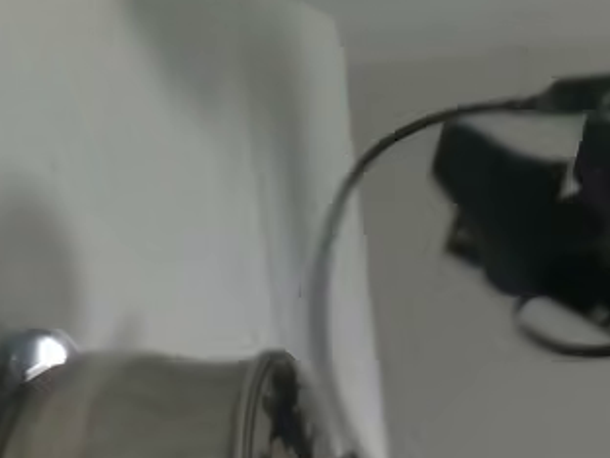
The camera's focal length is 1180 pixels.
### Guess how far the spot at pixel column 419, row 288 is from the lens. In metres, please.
Somewhere near 0.974 metres.

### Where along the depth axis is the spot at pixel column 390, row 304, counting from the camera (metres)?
Roughly 0.977 metres.

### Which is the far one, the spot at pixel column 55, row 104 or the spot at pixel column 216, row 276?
Probably the spot at pixel column 216, row 276.

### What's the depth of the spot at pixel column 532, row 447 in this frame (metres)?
0.952 metres from the camera.

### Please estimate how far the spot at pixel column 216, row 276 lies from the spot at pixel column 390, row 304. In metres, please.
Roughly 0.394 metres in a straight line.

